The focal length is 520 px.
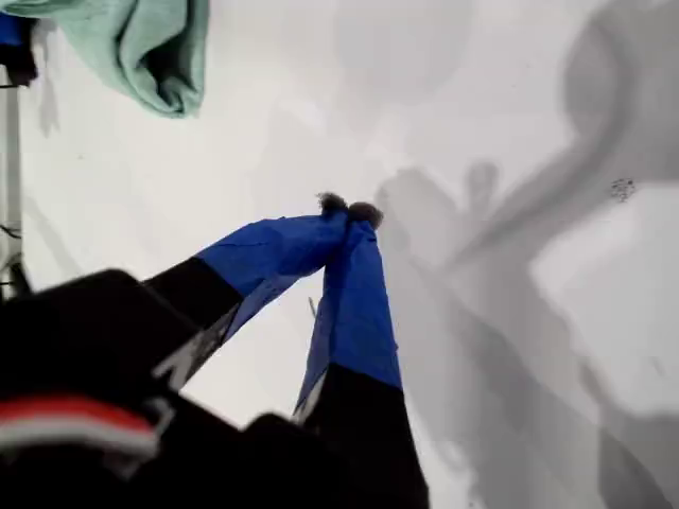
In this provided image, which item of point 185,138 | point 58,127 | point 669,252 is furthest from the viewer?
point 58,127

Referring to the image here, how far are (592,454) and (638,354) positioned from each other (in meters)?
0.037

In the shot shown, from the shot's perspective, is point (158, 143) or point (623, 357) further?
point (158, 143)

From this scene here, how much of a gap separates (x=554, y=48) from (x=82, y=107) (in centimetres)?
36.8

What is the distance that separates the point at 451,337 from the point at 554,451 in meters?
0.050

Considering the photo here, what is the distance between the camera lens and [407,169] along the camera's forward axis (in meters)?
0.200

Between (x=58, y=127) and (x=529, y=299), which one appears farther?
(x=58, y=127)

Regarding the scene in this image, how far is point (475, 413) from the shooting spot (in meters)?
0.192

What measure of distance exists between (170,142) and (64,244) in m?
0.244

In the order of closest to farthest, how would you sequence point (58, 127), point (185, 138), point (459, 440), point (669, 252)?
point (669, 252) < point (459, 440) < point (185, 138) < point (58, 127)

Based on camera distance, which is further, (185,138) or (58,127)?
(58,127)

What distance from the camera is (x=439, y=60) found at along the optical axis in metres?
0.186

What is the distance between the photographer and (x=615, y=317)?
0.513 feet

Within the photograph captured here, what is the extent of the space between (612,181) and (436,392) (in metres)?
0.099

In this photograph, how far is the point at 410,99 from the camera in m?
0.196

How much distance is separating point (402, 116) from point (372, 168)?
0.078ft

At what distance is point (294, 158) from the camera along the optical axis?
0.240m

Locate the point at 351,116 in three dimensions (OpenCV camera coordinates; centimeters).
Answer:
(0.6, -5.7, 21.5)

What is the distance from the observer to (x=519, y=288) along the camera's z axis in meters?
0.176

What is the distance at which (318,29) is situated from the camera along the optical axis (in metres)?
0.220

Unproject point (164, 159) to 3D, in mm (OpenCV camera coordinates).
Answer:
(-106, -59, 323)

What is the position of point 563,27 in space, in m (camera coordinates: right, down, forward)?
(0.067, -0.067, 0.155)

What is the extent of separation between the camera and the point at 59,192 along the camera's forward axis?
0.485 metres
